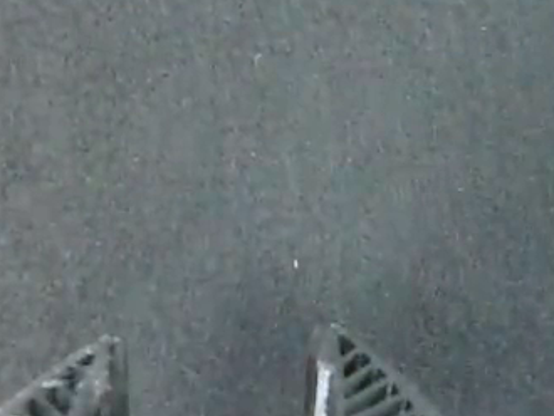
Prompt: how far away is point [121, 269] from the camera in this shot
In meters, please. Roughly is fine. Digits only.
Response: 0.16

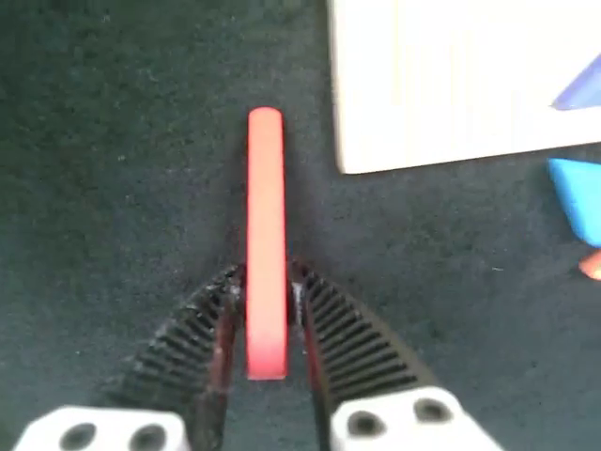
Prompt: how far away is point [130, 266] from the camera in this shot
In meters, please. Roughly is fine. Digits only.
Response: 0.14

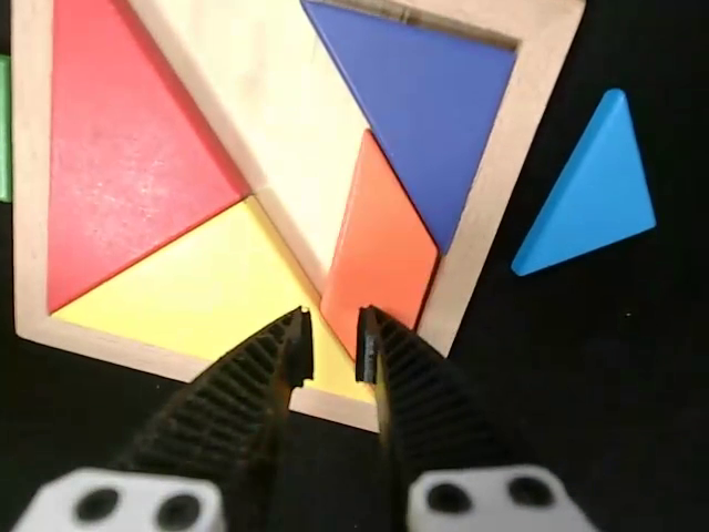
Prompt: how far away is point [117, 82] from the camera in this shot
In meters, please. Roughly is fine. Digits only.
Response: 0.12

